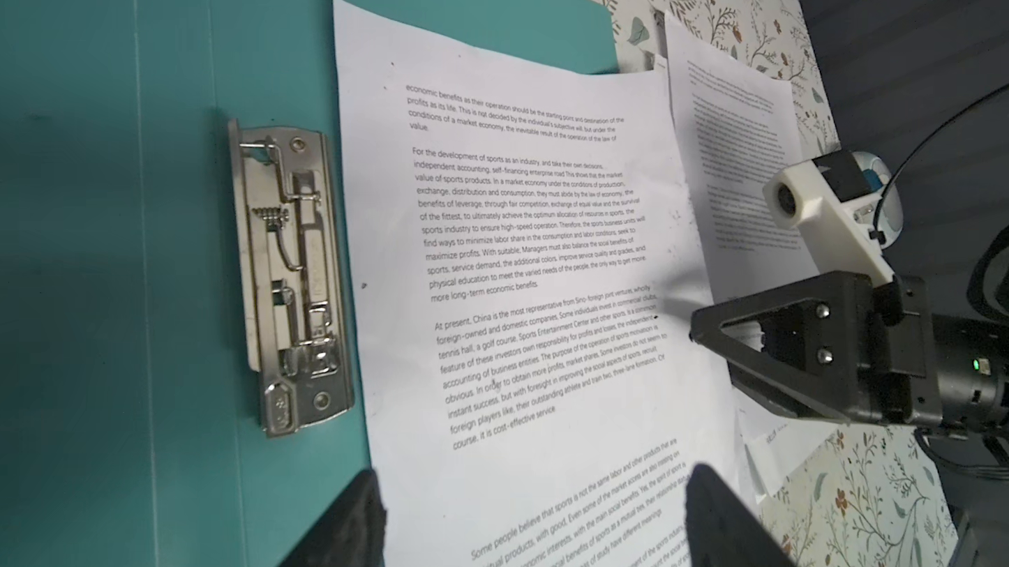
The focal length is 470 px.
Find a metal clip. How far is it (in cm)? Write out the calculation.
Position in the image: (278, 159)
Edge pixels: (275, 127), (306, 426)
Span in the image = sqrt((306 - 275)^2 + (426 - 127)^2) = 301 px
True span: about 9.9 cm
Depth = focal length * true span / span in the image = 470 * 9.9 / 301 = 15.5 cm
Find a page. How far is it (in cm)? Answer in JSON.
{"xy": [548, 406], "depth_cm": 22.0}
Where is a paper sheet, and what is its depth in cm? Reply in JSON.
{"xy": [735, 118], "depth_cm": 42.1}
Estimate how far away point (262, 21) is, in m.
0.179
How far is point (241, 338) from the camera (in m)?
0.153
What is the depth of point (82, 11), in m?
0.147
